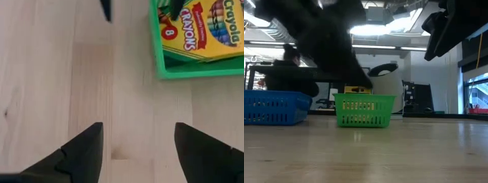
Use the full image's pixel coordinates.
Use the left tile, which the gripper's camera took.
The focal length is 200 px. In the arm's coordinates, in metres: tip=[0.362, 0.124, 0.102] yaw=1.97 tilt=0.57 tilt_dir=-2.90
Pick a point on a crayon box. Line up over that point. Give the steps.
Crayon box: pixel (204, 24)
Going straight down, the gripper lands at: (122, 134)
Error right in the image ≈ 0.088 m
Error up in the image ≈ 0.118 m
Image right, in the arm's axes = (cos(yaw), sin(yaw)) = (cos(1.97), sin(1.97)) = (-0.389, 0.921)
Image up, in the arm's axes = (-sin(yaw), cos(yaw)) = (-0.921, -0.389)
Move = error right × image right + error up × image up = 0.088 × (-0.389, 0.921) + 0.118 × (-0.921, -0.389) = (-0.143, 0.035) m
Goal = tip + move = (0.362, 0.124) + (-0.143, 0.035) = (0.219, 0.159) m
Distance to move = √((-0.143)² + 0.035²) = 0.147 m
Lined up to begin with (within 0.02 m)? 0.147 ≥ 0.02, so no
